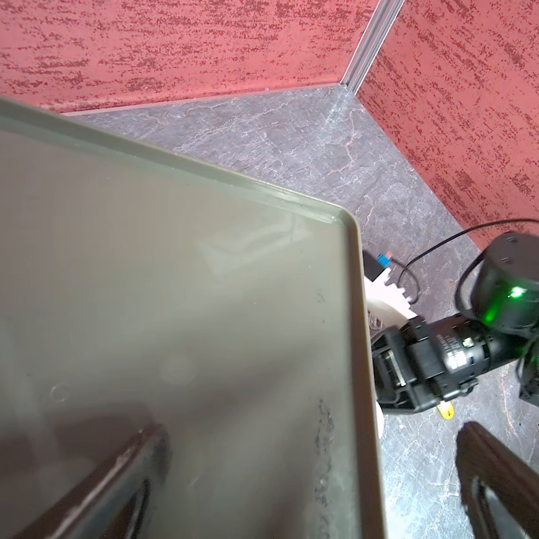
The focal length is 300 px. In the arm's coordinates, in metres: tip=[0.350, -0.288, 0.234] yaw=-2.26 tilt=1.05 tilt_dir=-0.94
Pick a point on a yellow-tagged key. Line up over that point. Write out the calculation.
Yellow-tagged key: pixel (450, 412)
Going straight down, the gripper lands at: (286, 441)
Offset right in the image ≈ 0.297 m
Offset up in the image ≈ 0.041 m
Image right, in the arm's axes = (cos(yaw), sin(yaw)) = (cos(-2.26), sin(-2.26)) = (-0.636, -0.772)
Image up, in the arm's axes = (-sin(yaw), cos(yaw)) = (0.772, -0.636)
Move = offset right * image right + offset up * image up = 0.297 * (-0.636, -0.772) + 0.041 * (0.772, -0.636) = (-0.157, -0.255) m
New position = tip + move = (0.350, -0.288) + (-0.157, -0.255) = (0.193, -0.543) m
Distance to move = sqrt((-0.157)^2 + (-0.255)^2) = 0.299 m
Lined up before moving (within 0.02 m)? 0.299 >= 0.02, so no
